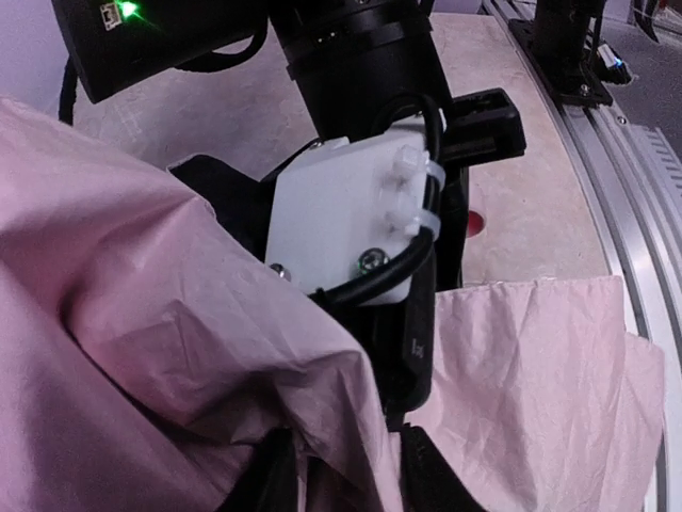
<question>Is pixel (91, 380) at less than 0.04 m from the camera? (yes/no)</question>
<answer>no</answer>
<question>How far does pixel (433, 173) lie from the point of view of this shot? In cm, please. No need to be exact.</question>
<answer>I'd estimate 8 cm.</answer>
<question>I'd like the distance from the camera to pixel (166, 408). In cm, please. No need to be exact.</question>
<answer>About 8 cm from the camera.</answer>
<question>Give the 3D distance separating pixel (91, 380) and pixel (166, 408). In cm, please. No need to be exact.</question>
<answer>Roughly 2 cm in a straight line.</answer>
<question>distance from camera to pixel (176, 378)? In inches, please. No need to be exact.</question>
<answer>It's about 3 in away.</answer>
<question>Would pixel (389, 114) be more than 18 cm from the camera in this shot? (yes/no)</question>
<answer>no</answer>
